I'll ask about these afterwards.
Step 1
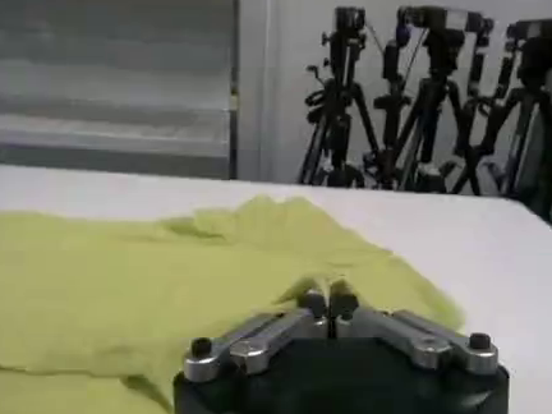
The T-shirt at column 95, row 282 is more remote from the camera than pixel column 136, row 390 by 103 mm.
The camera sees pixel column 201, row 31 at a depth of 1308 mm.
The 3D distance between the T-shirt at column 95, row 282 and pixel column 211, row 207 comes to 181 mm.
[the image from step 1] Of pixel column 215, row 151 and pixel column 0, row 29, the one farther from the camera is pixel column 0, row 29.
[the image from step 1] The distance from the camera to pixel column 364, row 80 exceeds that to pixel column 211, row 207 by 966 mm.
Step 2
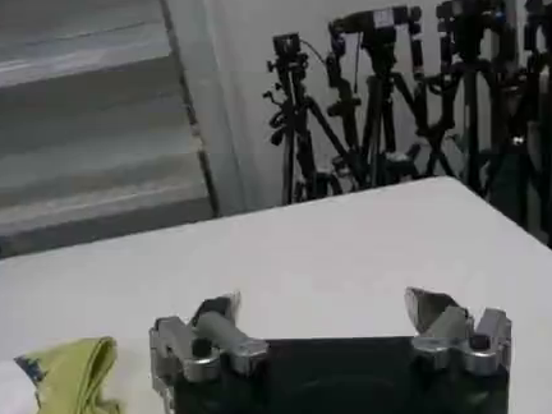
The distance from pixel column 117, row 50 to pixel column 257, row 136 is 671 mm.
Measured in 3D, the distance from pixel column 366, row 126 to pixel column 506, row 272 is 916 mm.
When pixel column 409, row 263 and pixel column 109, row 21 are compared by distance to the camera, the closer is pixel column 409, row 263.
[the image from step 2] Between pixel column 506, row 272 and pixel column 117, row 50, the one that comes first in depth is pixel column 506, row 272.
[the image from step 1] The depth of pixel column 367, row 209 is 522 mm.
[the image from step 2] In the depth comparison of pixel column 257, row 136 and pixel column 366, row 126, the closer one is pixel column 366, row 126.
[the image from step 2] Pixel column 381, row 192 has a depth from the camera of 662 mm.
